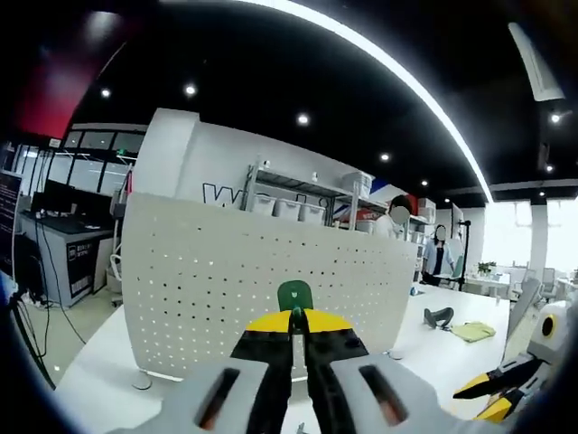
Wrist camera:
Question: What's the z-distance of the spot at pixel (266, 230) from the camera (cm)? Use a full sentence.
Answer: In camera coordinates, the spot at pixel (266, 230) has a depth of 31.8 centimetres.

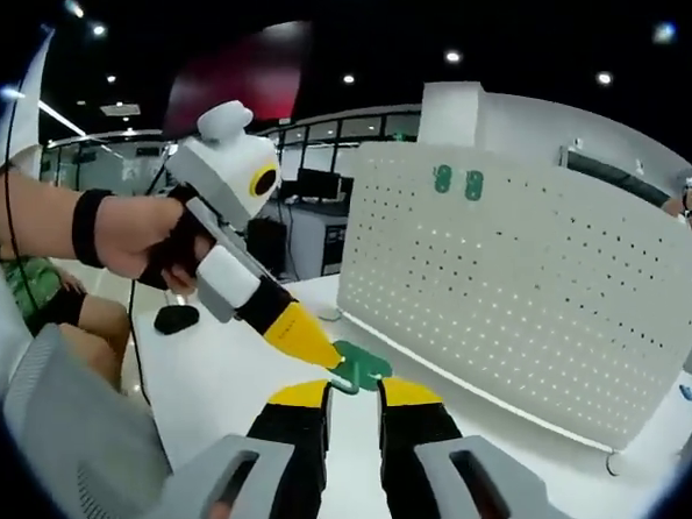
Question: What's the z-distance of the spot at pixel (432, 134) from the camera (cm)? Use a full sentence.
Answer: In camera coordinates, the spot at pixel (432, 134) has a depth of 240.6 centimetres.

